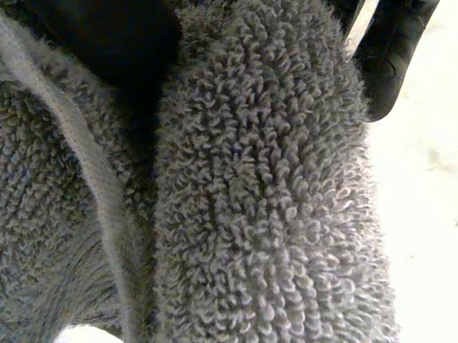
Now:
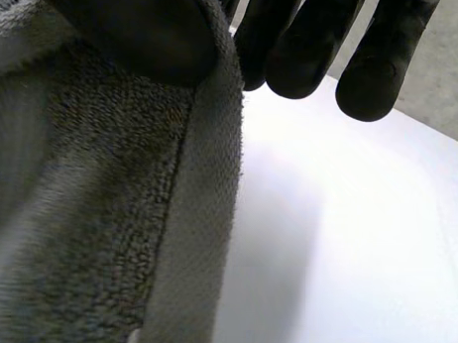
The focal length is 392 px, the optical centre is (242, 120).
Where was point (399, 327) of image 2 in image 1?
out of view
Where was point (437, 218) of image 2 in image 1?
out of view
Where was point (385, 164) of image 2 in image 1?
out of view
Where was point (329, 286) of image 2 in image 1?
out of view
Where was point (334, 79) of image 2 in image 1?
[399, 267]
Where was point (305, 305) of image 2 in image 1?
out of view
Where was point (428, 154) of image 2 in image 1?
out of view
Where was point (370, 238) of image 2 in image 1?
out of view
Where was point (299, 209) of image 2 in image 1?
out of view
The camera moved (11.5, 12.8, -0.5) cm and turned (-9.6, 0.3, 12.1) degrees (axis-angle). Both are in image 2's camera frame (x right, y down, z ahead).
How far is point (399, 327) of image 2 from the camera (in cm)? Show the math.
Match in image 1: out of view, so can't triangulate
Estimated depth ≈ 22.2 cm
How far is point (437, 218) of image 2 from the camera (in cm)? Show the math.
Match in image 1: out of view, so can't triangulate
Estimated depth ≈ 34.5 cm
